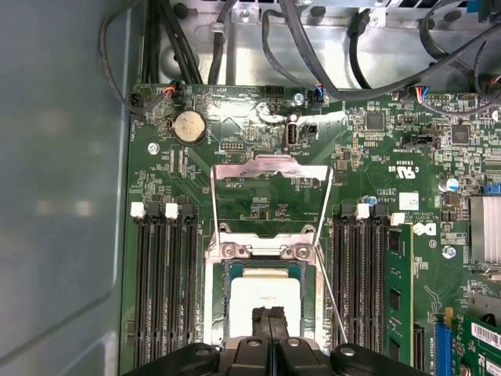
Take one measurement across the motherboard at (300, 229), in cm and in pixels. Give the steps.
Real size ≈ 23.2 cm
Edges: (125, 229), (493, 231)
Size in the image = √((493 - 125)² + (231 - 229)²) = 368 px
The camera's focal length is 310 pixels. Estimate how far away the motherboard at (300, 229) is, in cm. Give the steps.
Depth = focal length × real size / size in the image = 310 × 23.2 / 368 = 19.5 cm
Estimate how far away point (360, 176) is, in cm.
20.4
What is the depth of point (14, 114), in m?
0.10
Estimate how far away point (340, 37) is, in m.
0.22
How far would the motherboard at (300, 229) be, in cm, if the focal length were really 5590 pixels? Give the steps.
Depth = focal length × real size / size in the image = 5590 × 23.2 / 368 = 352.4 cm
